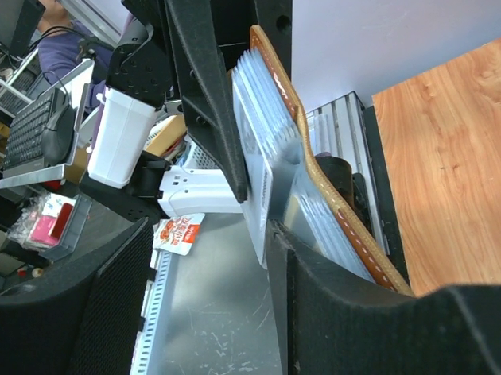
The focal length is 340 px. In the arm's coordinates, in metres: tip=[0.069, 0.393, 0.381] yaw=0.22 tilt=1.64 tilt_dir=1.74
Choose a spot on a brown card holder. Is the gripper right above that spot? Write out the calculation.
Brown card holder: pixel (386, 276)
Spot straight below the gripper: below the picture
Gap right in the picture ≈ 0.060 m
Gap up in the picture ≈ -0.040 m (measured in the arm's xy plane; from this camera angle, the point appears above the landing spot)
Picture right, in the arm's axes = (cos(yaw), sin(yaw)) = (cos(0.22), sin(0.22)) = (0.976, 0.218)
Picture up, in the arm's axes = (-sin(yaw), cos(yaw)) = (-0.218, 0.976)
Move = gap right × picture right + gap up × picture up = 0.060 × (0.976, 0.218) + (-0.040) × (-0.218, 0.976) = (0.067, -0.026) m
New position = tip + move = (0.069, 0.393) + (0.067, -0.026) = (0.136, 0.367) m
Length of the move = √(0.067² + (-0.026)²) = 0.072 m
Lined up (within 0.02 m)? 0.072 ≥ 0.02, so no
